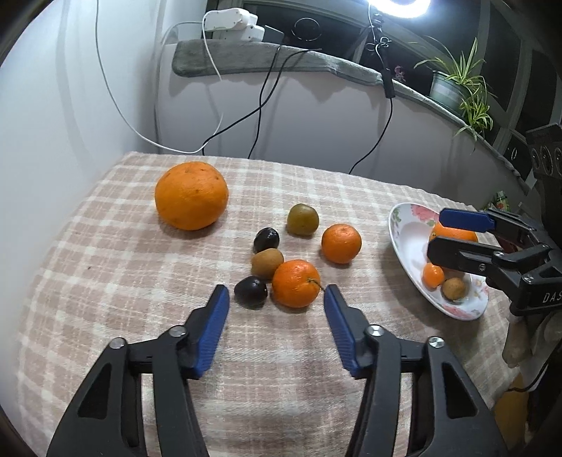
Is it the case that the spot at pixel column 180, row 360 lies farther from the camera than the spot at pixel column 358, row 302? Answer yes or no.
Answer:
No
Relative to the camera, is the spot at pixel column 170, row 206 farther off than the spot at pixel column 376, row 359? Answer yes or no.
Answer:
Yes
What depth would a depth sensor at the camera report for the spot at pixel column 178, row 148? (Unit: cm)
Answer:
~44.6 cm
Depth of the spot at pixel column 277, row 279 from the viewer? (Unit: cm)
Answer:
~15.5 cm
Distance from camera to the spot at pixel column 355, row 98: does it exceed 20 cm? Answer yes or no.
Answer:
Yes
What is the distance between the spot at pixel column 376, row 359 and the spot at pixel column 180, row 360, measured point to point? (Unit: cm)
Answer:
~7.1 cm
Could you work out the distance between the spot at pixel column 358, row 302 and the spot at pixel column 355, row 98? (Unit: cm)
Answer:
~41.7 cm
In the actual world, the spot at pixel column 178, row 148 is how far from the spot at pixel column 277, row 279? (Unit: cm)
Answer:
~44.1 cm
